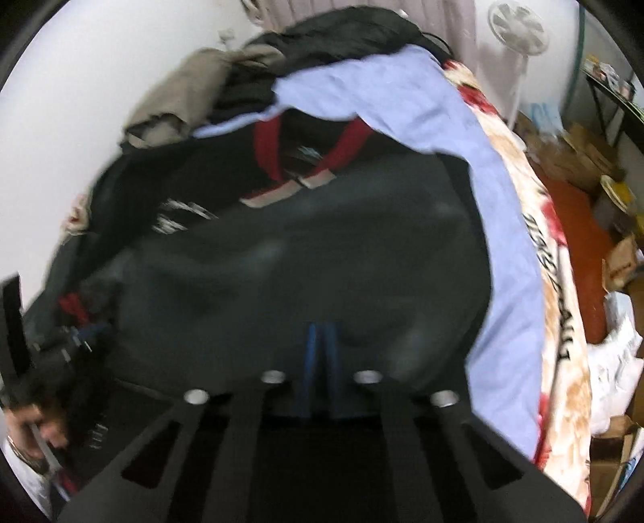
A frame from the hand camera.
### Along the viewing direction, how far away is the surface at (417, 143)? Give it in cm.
About 35.1 cm.

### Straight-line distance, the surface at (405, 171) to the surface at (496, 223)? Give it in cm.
Straight line: 14.7 cm.

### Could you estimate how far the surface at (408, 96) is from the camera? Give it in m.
Around 0.435 m.

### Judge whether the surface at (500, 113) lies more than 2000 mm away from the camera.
Nope

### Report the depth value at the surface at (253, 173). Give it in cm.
The depth is 33.0 cm.

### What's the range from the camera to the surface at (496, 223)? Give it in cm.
Approximately 25.2 cm.

